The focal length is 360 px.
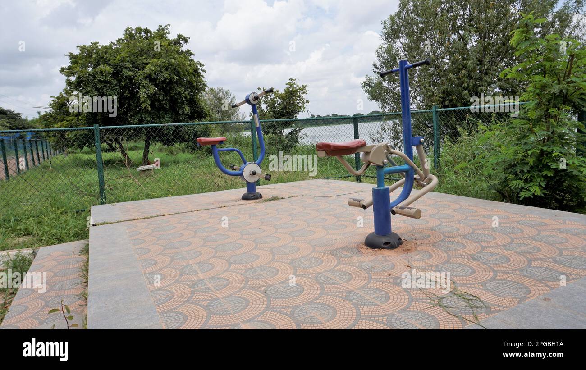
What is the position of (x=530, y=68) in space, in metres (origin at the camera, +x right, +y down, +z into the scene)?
(2.36, -1.15, 3.56)

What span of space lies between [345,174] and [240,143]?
2890mm

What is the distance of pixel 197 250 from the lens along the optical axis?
275 cm

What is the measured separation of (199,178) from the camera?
6957 millimetres

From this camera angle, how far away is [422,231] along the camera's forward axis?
9.41 feet

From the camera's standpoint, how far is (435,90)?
12.5 metres

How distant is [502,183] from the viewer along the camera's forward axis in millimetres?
3818

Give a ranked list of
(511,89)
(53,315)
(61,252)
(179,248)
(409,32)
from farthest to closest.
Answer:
(409,32)
(511,89)
(61,252)
(179,248)
(53,315)

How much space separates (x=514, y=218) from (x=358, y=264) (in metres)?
1.69

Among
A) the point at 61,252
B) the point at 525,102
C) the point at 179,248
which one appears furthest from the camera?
the point at 525,102

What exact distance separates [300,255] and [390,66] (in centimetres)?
1425

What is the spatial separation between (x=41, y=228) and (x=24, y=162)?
27.6 ft

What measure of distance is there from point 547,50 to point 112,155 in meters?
9.27

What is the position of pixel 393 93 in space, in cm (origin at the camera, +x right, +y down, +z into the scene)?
(427, -386, 1523)

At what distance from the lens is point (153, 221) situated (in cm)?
378

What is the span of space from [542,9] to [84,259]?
1475 cm

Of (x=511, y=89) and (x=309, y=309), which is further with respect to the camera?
(x=511, y=89)

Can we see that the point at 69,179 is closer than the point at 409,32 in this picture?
Yes

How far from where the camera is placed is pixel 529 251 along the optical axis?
2289 millimetres

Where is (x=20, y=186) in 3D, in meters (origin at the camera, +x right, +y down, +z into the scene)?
(-5.05, 0.03, 6.66)

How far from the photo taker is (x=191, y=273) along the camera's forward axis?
2291mm
